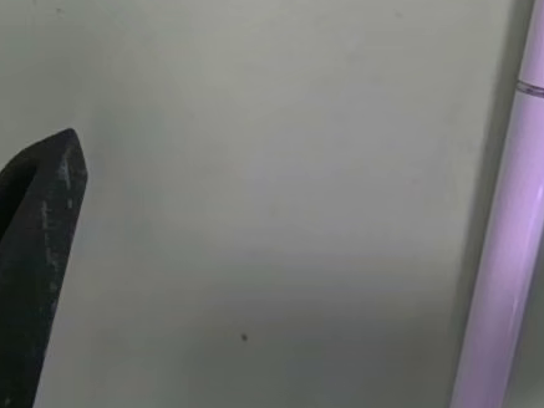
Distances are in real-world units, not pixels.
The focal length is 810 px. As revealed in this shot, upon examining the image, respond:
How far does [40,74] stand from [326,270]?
0.059 m

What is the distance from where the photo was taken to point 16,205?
0.105 m

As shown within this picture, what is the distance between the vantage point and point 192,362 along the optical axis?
15.1 cm

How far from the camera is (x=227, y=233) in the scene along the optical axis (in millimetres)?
142

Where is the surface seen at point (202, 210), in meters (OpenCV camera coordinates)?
(-0.012, 0.001, 0.141)

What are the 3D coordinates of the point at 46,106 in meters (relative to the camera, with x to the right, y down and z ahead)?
(-0.038, -0.017, 0.138)

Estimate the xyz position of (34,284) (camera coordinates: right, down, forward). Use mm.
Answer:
(-30, 10, 103)

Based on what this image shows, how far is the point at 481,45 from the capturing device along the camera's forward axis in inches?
5.00

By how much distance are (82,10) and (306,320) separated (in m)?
0.066

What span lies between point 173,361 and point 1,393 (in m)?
0.061

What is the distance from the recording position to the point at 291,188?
0.138m

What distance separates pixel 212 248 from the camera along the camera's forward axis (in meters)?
0.143

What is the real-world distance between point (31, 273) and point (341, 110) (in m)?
0.057

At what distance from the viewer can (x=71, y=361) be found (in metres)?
0.154

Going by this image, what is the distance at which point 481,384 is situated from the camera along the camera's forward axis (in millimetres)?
143

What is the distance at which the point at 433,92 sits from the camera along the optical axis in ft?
0.428

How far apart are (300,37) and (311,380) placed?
6.3 cm
